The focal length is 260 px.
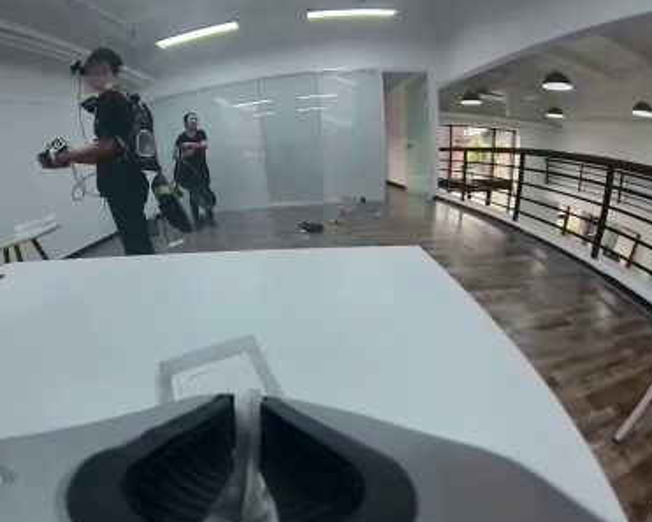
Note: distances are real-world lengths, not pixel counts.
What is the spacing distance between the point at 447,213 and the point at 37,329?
4316 millimetres

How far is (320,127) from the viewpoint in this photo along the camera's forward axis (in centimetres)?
429.4

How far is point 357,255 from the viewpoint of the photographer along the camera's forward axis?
1.193 feet

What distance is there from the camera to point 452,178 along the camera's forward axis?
4874 millimetres

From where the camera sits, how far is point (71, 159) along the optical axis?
2.861 feet

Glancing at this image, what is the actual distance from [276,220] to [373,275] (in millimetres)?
3514

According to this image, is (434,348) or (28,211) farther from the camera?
(28,211)

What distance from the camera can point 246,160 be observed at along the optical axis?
4347 mm

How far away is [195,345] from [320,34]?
16.995ft

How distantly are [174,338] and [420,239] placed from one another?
2.84m

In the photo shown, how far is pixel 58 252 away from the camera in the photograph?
7.044 feet

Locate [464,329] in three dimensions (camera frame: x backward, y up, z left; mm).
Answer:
(-218, -54, -117)

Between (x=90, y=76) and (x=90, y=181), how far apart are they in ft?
8.77

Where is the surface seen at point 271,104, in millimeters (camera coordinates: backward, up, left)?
(-4081, 2622, 785)

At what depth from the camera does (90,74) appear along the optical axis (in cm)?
91.2

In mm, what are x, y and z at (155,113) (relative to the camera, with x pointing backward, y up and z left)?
(-3834, 2770, 2895)

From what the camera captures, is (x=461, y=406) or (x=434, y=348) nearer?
(x=461, y=406)

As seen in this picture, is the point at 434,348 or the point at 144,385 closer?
the point at 144,385

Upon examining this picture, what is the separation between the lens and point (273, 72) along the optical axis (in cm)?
390.4

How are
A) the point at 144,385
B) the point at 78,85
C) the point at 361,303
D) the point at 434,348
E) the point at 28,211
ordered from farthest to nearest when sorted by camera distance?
the point at 78,85 → the point at 28,211 → the point at 361,303 → the point at 434,348 → the point at 144,385

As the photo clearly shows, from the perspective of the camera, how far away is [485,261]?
228.5cm

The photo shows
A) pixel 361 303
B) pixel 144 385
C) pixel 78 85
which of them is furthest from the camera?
pixel 78 85

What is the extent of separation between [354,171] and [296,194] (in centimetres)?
106.4
